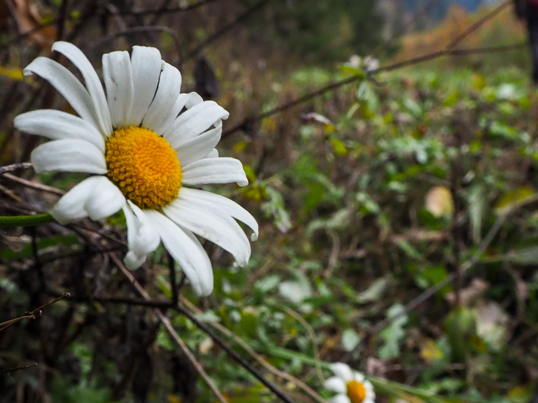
est. length of the white petal at [88, 81] (centimeters): 2
the white daisy flower at [142, 157] end-to-end length (centimeters): 6
depth reading for the white daisy flower at [142, 157] (centimeters): 12
